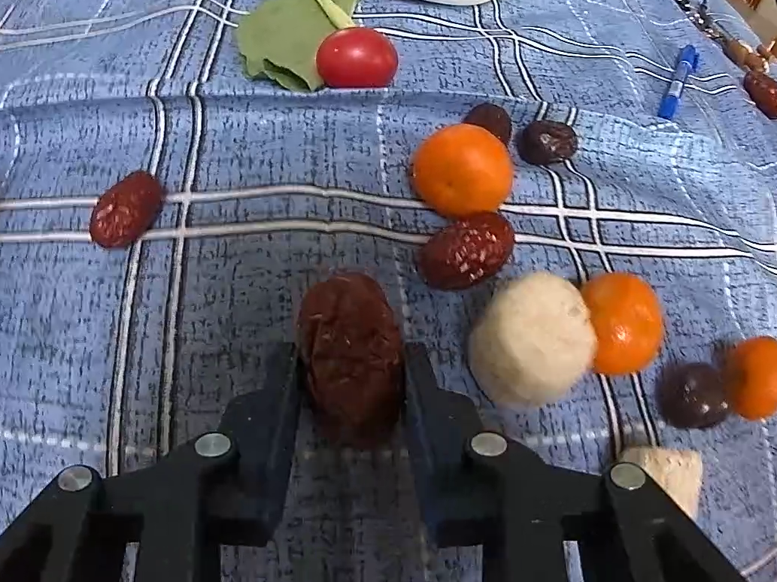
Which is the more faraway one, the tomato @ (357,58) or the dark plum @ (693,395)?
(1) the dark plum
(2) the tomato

(2)

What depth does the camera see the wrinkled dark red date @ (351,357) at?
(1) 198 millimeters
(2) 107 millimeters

(2)

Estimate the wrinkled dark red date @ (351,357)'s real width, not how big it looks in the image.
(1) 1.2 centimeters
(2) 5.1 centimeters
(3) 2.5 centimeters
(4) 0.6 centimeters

(3)

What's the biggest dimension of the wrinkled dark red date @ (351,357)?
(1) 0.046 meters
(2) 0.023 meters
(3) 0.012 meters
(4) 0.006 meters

(1)

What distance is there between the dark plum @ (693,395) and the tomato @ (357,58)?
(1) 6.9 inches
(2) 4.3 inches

(1)

